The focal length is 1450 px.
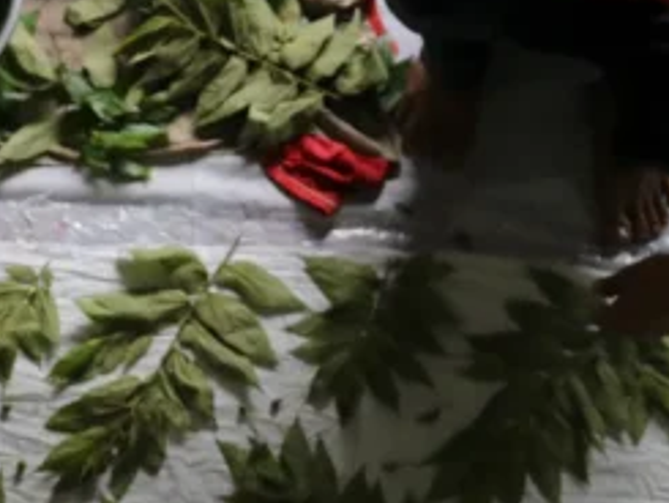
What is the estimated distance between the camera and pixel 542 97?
5.29 ft

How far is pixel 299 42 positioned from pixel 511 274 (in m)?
0.33

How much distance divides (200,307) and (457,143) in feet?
1.09

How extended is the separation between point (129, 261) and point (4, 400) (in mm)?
189

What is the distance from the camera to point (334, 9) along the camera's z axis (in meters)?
1.61

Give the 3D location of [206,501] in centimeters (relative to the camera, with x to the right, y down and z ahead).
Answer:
(-12, 24, 139)

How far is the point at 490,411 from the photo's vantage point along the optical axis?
146 centimetres

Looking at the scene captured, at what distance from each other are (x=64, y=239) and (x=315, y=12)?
0.38 meters

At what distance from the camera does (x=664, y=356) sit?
4.96ft

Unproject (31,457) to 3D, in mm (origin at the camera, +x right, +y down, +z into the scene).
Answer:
(-291, 199, 1387)

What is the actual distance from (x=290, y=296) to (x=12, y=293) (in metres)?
0.28

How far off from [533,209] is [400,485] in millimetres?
338

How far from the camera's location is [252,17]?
61.5 inches

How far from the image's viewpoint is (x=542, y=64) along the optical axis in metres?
1.62

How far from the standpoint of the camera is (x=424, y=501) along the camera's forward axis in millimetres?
1419

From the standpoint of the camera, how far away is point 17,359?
1.42 metres

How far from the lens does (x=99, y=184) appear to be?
1.53 m

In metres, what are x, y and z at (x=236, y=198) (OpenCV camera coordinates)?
(-0.10, -0.06, 1.54)
